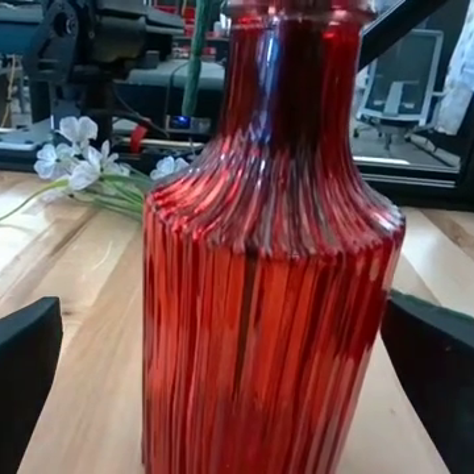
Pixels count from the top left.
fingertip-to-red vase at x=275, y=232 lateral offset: 0.006 metres right.
